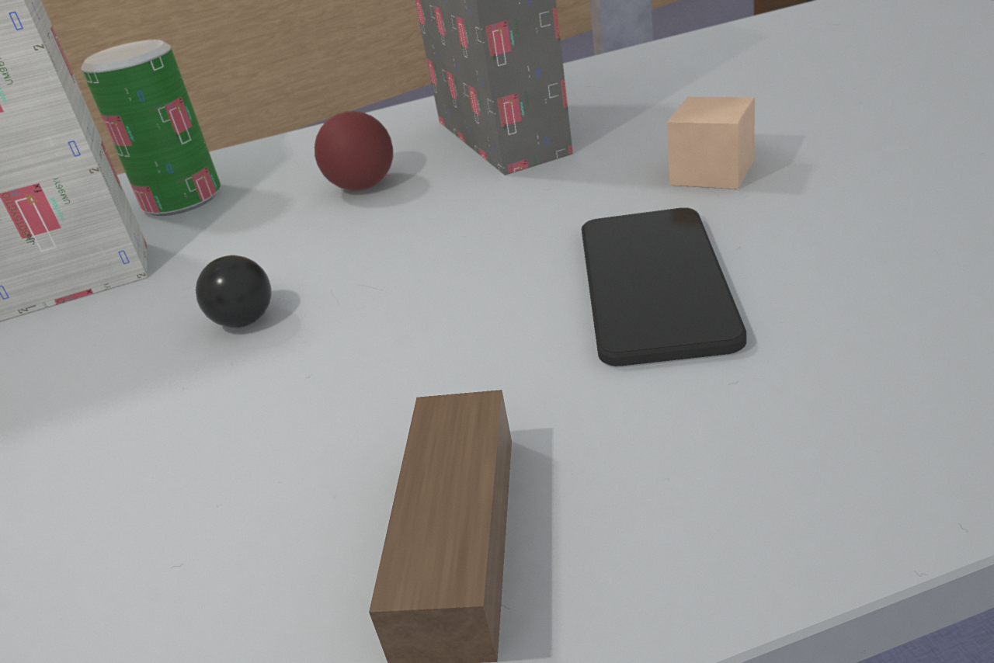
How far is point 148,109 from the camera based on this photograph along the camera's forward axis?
2.030 feet

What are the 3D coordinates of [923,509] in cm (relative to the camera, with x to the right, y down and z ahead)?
(15.8, 6.6, 30.9)

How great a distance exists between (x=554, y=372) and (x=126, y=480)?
211 mm

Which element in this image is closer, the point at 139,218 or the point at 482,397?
the point at 482,397

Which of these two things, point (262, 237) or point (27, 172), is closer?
point (27, 172)

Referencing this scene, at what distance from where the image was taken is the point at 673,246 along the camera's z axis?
1.587 feet

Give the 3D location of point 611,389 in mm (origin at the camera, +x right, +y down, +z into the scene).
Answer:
(54, 27, 396)

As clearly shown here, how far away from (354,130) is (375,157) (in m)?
0.03

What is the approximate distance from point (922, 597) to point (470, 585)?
154 millimetres

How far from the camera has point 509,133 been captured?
61.4 centimetres

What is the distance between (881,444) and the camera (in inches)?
13.38

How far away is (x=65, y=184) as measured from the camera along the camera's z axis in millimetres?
530

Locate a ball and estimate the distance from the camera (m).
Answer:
[353, 150], 0.608 m

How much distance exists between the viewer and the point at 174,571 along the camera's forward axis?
1.123ft

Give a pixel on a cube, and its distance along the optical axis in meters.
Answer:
(711, 142), 0.539 meters

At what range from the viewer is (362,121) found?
2.017 feet

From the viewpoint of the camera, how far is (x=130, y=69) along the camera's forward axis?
60.2 cm

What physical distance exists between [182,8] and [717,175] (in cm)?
295.1

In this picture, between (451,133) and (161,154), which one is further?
(451,133)
